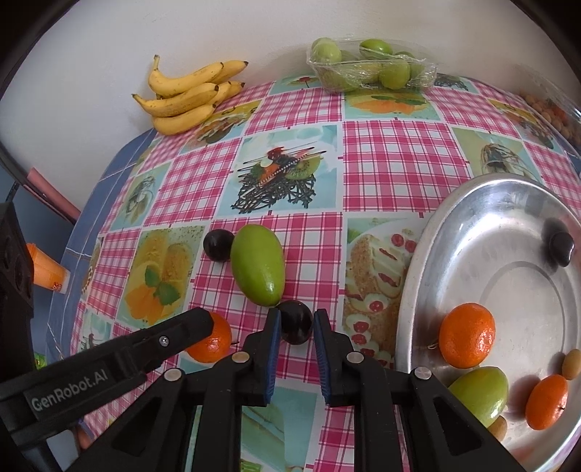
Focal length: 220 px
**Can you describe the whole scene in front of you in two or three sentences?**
A table is covered with a patchwork-style cloth of pink checks and printed fruit pictures. A shiny metal dish with orange, green and dark fruit-like items sits on the right, while a few similar items lie loose on the cloth. Bananas and a clear container of round green fruit are at the far edge, and black gripper parts show in the foreground.

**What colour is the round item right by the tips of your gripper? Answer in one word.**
Black

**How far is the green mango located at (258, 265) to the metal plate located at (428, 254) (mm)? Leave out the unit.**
99

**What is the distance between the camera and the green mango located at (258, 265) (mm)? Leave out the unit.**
135

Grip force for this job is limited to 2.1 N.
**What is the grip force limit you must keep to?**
The grip force limit is 2.1 N.

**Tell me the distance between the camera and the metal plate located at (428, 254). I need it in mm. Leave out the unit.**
104

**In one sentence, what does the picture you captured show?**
It shows black gripper parts over a table with a pink-checked, fruit-printed cloth, where fruit-like items lie on the cloth and in a metal dish.

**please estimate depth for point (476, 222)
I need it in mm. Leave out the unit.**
121

